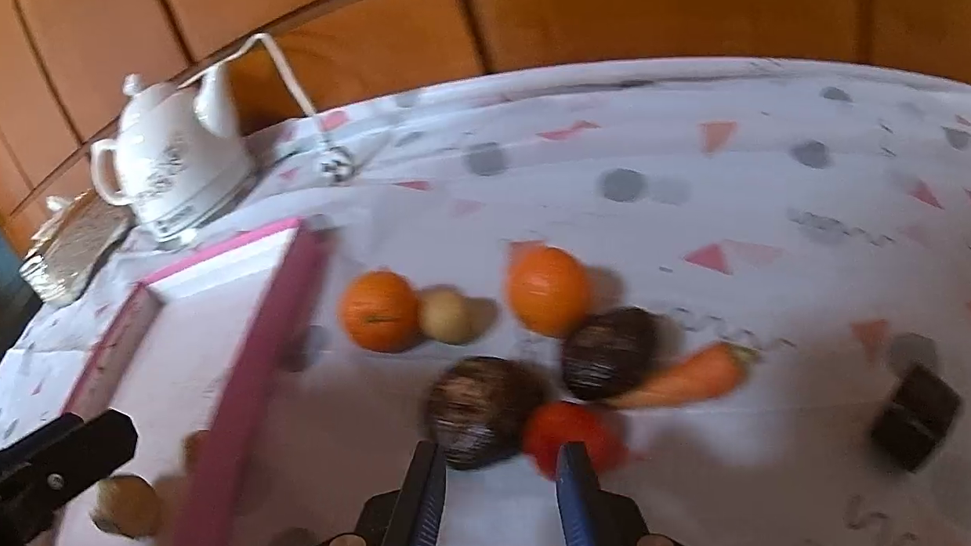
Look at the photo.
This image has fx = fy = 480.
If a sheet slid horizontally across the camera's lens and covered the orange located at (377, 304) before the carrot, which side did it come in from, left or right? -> Left.
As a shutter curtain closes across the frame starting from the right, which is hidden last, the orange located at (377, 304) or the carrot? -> The orange.
